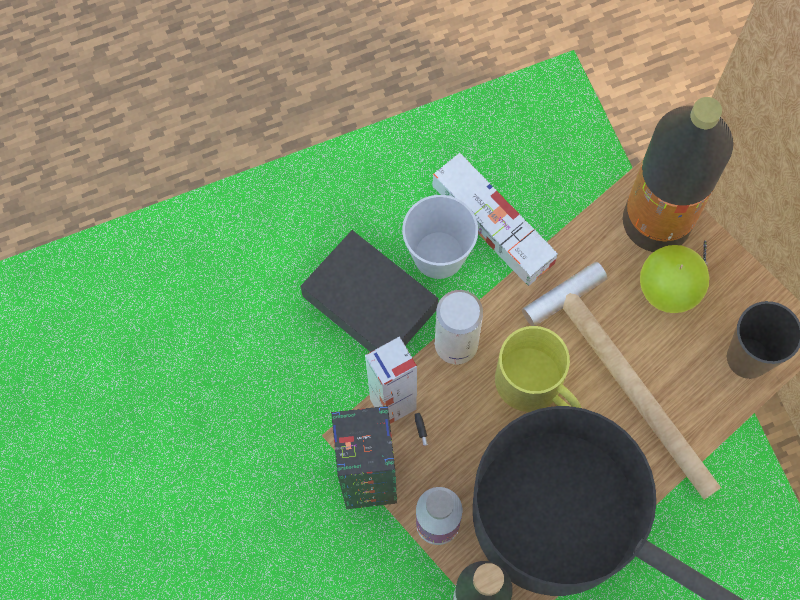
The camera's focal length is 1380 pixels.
What's the z-distance of the cup at column 440, row 234 from the camera (meters)?
Answer: The cup at column 440, row 234 appears at a camera distance of 1.74m.
The mug at column 533, row 370 or pixel column 699, row 109: which one is nearer the camera?
Answer: The nearer to the camera, of the mug at column 533, row 370 and pixel column 699, row 109, is pixel column 699, row 109.
Say the depth of the box at column 496, row 220. Use meters.
Answer: From the lens, the box at column 496, row 220 is about 1.70m away.
what is distance between pixel column 253, row 154 and pixel column 607, row 452
Use meters.
Answer: The actual distance between pixel column 253, row 154 and pixel column 607, row 452 is close to 1.16m.
From the camera's point of view, is pixel column 779, row 433 or pixel column 607, row 452 farther away?
Answer: Between pixel column 607, row 452 and pixel column 779, row 433, the object deeper in the scene is pixel column 779, row 433.
how far is it the cup at column 440, row 234 to the hammer at column 620, row 369
Use meters.
Answer: The Euclidean distance from the cup at column 440, row 234 to the hammer at column 620, row 369 measures 0.28m.
